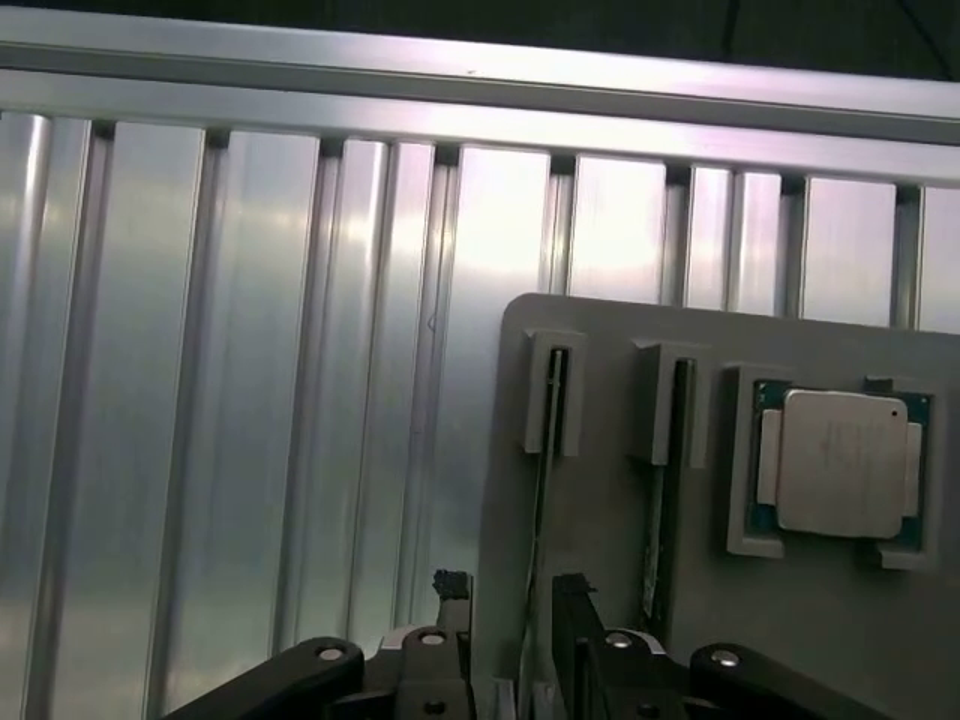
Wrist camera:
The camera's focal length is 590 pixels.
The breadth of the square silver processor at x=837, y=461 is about 0.038 m.
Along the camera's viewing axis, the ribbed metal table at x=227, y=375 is 0.200 m out.
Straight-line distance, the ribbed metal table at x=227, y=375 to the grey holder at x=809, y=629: 0.207 m.
